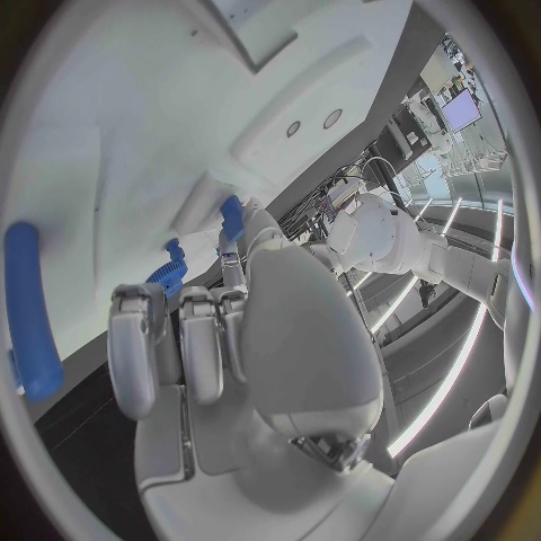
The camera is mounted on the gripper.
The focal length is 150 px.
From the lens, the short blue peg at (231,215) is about 13 centimetres away.
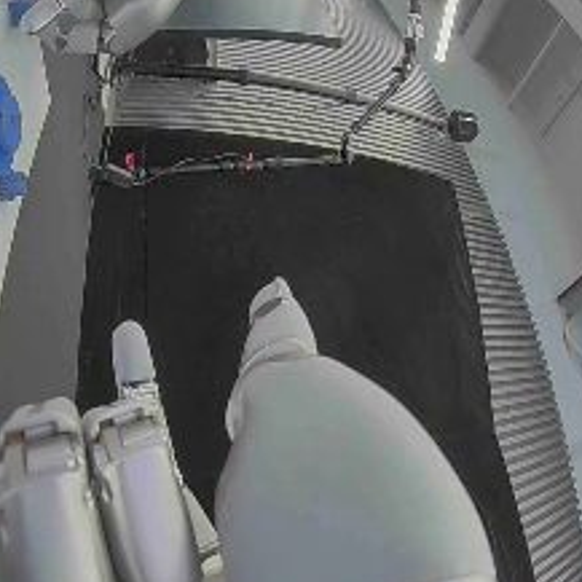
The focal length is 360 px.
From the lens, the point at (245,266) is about 107 centimetres away.
